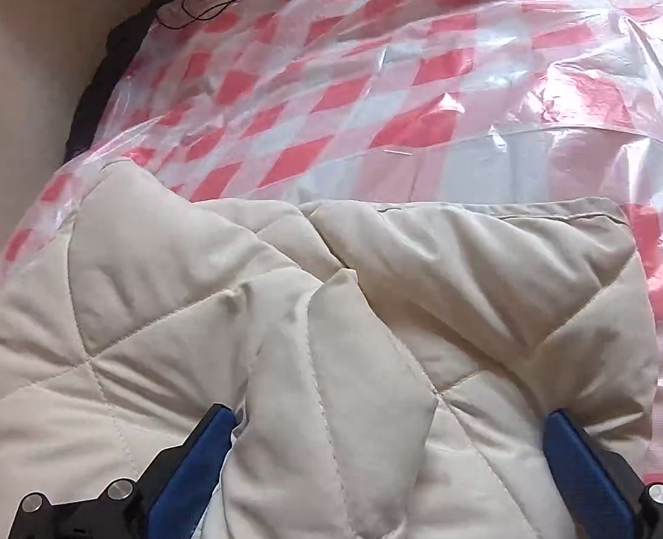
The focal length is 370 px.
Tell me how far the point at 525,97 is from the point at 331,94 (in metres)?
0.225

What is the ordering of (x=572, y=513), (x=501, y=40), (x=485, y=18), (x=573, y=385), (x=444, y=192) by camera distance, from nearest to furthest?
(x=572, y=513) → (x=573, y=385) → (x=444, y=192) → (x=501, y=40) → (x=485, y=18)

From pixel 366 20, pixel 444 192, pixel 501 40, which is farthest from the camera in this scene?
pixel 366 20

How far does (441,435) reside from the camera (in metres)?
0.094

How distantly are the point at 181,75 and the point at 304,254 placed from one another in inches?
26.82

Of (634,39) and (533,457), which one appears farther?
(634,39)

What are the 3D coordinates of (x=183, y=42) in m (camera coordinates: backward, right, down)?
(-0.631, -0.324, -0.474)

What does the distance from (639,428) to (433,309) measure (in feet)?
0.251

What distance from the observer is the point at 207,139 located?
50.2 centimetres

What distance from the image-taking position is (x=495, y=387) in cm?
9.9

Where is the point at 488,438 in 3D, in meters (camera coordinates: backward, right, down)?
(-0.091, 0.044, 0.047)

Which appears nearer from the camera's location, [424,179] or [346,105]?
[424,179]

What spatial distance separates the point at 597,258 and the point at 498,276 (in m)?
0.034

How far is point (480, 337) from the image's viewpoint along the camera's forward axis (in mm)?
104

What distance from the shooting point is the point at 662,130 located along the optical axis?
0.480 ft

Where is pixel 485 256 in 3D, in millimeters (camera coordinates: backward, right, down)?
(-106, 46, -5)

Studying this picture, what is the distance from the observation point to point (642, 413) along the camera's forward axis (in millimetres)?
75

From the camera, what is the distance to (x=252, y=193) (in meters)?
0.320

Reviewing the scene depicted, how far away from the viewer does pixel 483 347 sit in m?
0.104

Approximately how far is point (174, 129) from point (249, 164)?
334 millimetres

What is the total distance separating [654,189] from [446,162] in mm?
121

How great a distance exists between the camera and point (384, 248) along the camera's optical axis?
0.120m

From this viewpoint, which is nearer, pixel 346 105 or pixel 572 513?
pixel 572 513
